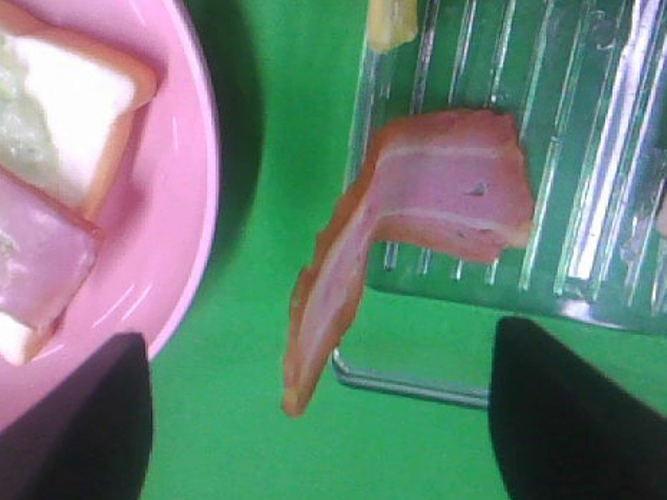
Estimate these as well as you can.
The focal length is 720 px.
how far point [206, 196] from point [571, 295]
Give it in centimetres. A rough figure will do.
The distance from point [206, 196] to point [571, 295] is 12 centimetres.
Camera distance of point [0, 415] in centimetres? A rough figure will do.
The distance from the camera to point [0, 415] is 25 centimetres.
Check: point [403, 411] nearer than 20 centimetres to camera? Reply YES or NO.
NO
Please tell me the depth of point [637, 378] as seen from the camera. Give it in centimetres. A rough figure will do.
The image puts point [637, 378] at a depth of 26 centimetres.
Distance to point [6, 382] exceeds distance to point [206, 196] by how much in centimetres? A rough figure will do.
Along the viewing axis, point [6, 382] lies beyond point [206, 196] by 4 centimetres.
